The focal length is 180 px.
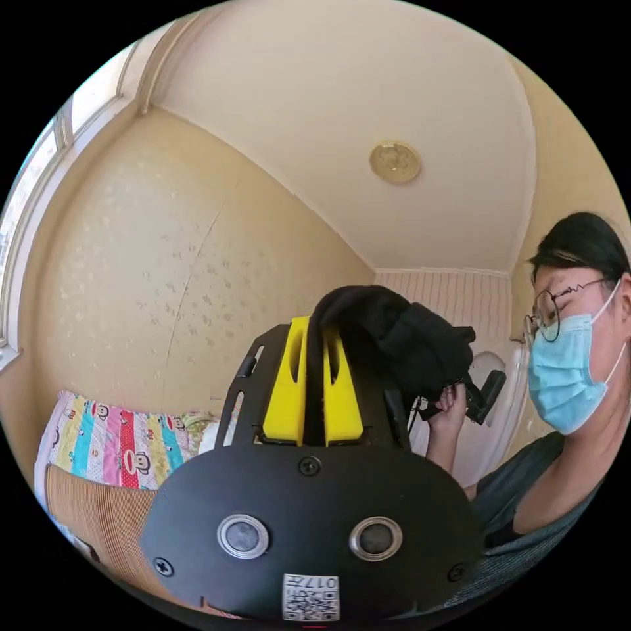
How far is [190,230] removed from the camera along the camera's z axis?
1.28 m

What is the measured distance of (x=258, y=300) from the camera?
185.8cm

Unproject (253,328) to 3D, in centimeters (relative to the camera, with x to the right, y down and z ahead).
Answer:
(-66.8, 8.1, 184.3)

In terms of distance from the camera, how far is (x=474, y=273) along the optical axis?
7.286 feet

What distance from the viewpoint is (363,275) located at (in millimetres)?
3150

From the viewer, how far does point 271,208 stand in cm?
181.6

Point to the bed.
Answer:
(112,447)

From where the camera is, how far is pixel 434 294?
2.58 m

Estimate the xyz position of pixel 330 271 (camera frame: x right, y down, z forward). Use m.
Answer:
(0.182, -0.692, 2.538)

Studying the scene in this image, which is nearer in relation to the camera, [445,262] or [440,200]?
[440,200]

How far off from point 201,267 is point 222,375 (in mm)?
1037

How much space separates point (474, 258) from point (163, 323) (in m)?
3.84

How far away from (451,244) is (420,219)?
2.175 feet

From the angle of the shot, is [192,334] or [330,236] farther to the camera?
[330,236]

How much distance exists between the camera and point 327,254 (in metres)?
2.46

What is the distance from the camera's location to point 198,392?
56.93 inches

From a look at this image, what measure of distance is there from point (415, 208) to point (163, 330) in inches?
112.19

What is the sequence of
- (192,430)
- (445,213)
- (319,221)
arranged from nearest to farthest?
(192,430) → (445,213) → (319,221)

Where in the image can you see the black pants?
(388, 335)
